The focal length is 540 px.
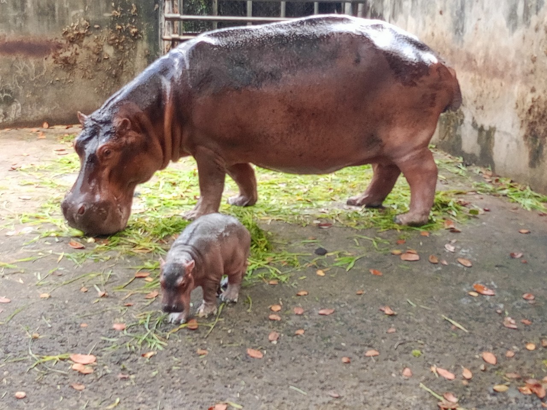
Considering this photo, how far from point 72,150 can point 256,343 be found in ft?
14.9

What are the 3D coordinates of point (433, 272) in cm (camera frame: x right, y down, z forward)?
(100, 42, 339)

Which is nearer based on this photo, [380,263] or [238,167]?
[380,263]

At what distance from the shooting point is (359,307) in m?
2.98

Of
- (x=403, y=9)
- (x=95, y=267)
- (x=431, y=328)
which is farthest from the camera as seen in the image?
(x=403, y=9)

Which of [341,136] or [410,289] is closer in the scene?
[410,289]

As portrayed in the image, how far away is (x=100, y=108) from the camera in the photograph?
3664mm

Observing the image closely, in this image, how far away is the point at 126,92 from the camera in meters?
3.63

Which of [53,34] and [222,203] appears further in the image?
[53,34]

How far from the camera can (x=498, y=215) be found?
4395 millimetres

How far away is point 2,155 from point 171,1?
288cm

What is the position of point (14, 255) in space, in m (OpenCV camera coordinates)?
(-1.70, 0.33, 3.56)

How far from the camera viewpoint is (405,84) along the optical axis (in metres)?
3.68

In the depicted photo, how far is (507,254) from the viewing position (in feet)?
12.0

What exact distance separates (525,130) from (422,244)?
2.07m

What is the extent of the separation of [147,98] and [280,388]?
7.01 ft

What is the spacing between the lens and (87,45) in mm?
7387

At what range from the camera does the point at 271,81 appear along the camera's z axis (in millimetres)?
3611

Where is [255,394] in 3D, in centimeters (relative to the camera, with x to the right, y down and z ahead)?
(-7, 79, 227)

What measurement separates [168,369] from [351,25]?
2607 mm

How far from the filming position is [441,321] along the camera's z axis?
9.35 feet

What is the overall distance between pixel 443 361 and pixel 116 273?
1950 millimetres

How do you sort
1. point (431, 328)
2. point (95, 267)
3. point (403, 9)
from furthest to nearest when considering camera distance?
point (403, 9) → point (95, 267) → point (431, 328)
